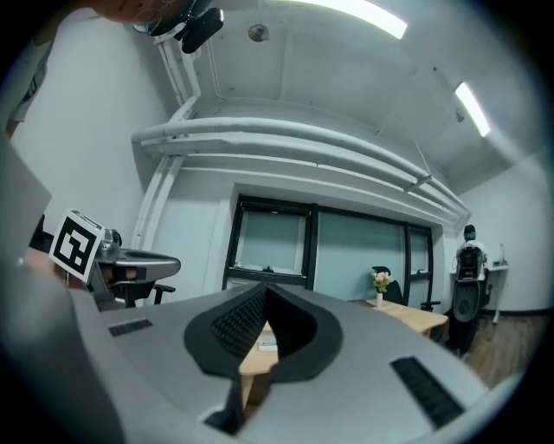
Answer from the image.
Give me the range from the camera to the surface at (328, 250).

1.45 m

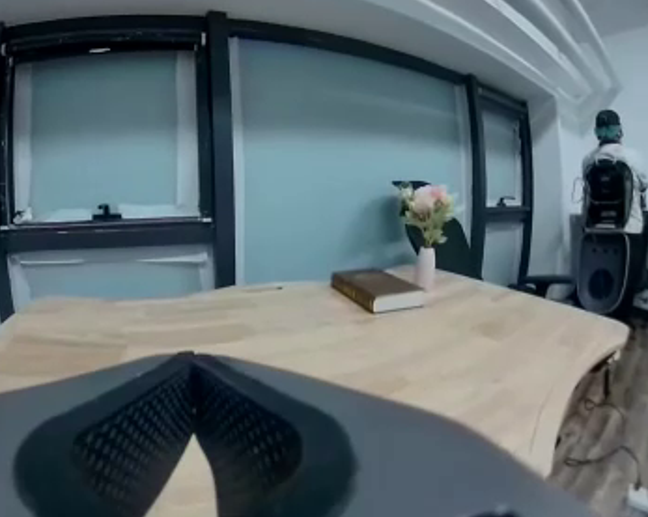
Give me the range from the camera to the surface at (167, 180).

0.92 m

